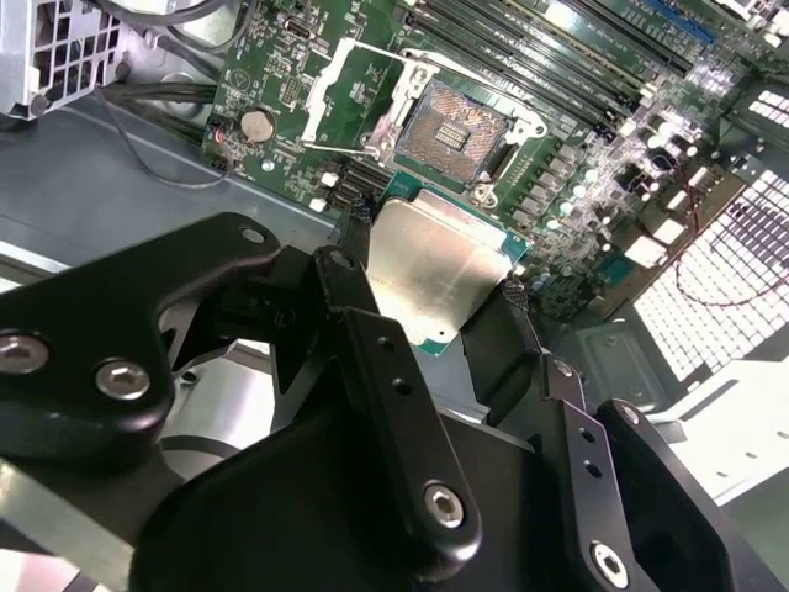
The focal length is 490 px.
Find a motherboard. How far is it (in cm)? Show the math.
Pixel: (555, 117)
Edges: (213, 160), (714, 160)
Size in the image = 714 - 213 = 501 px
True size ~ 32.6 cm
Distance from the camera = focal length * true size / size in the image = 490 * 32.6 / 501 = 31.9 cm
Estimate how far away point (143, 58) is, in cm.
30.6
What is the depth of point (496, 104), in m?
0.296
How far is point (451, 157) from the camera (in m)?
0.317
